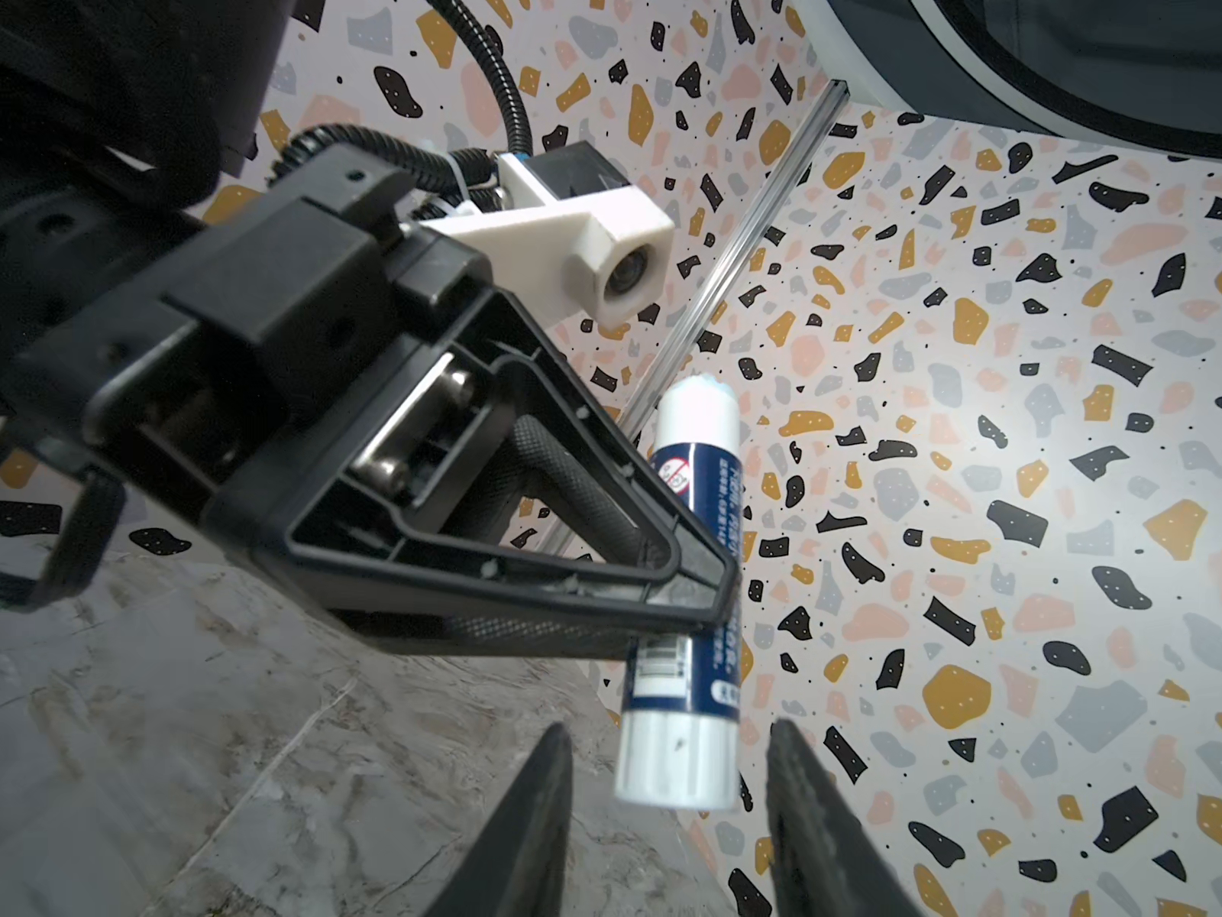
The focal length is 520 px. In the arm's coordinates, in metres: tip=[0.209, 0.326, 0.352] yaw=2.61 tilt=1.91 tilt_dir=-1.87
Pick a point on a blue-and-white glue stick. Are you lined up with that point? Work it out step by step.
Blue-and-white glue stick: at (680, 689)
Spot straight below the gripper: (665, 748)
Error right in the picture ≈ -0.002 m
Error up in the picture ≈ 0.006 m
Picture right, in the arm's axes = (cos(yaw), sin(yaw)) = (cos(2.61), sin(2.61)) = (-0.862, 0.507)
Picture up, in the arm's axes = (-sin(yaw), cos(yaw)) = (-0.507, -0.862)
Move = error right × picture right + error up × picture up = -0.002 × (-0.862, 0.507) + 0.006 × (-0.507, -0.862) = (-0.001, -0.006) m
Goal = tip + move = (0.209, 0.326) + (-0.001, -0.006) = (0.208, 0.320) m
Length of the move = √((-0.001)² + (-0.006)²) = 0.006 m
Lined up (within 0.02 m)? 0.006 < 0.02, so yes
